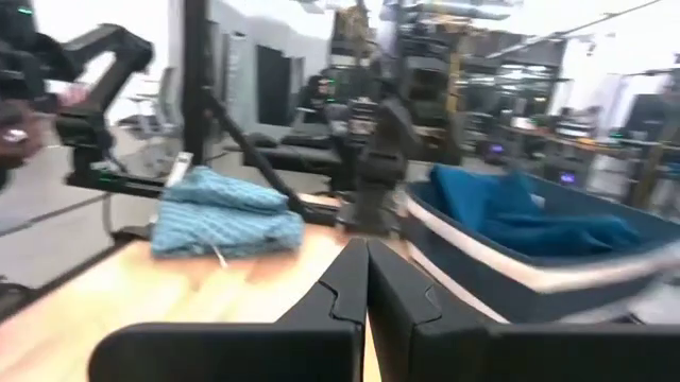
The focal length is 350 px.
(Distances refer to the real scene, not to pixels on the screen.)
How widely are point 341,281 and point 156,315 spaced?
1.263 ft

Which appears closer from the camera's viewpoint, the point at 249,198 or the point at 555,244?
the point at 555,244

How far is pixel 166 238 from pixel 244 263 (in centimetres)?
11.8

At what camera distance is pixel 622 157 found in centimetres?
373.3

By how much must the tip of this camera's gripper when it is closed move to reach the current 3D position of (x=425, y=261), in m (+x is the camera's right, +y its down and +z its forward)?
(0.127, 0.088, 0.423)

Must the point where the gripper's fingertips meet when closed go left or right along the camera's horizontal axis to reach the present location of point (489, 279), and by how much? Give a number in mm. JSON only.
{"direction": "right", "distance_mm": 170}

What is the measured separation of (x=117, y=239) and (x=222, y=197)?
17.1 centimetres

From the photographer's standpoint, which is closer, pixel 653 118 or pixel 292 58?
pixel 653 118

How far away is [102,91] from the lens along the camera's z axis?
713mm

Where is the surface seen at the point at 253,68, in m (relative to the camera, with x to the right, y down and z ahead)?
(-1.307, -1.955, 5.388)

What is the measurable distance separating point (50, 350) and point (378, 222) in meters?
0.51

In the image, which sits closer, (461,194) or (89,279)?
(89,279)

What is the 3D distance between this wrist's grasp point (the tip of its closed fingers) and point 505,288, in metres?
0.34

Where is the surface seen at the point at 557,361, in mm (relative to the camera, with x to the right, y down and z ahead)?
(24, 18, 36)

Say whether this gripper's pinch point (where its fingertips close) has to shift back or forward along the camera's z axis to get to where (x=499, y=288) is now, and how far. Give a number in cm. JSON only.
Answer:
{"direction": "forward", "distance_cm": 28.5}

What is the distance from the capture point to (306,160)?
100.7cm

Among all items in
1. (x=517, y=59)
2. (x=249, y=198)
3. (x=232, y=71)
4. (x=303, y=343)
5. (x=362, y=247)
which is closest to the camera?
(x=303, y=343)

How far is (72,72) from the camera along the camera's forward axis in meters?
0.65

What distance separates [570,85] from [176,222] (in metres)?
5.64

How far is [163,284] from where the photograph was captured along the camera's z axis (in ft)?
1.42

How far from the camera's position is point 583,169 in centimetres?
404.9

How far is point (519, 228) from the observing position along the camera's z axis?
486 millimetres

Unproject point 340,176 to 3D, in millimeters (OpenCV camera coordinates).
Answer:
(12, -48, 1039)

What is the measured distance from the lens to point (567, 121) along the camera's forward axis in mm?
4572

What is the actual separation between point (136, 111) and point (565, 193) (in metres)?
3.85

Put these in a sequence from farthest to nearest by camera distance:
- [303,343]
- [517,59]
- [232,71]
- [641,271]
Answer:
[232,71], [517,59], [641,271], [303,343]

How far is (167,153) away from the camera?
149.20 inches
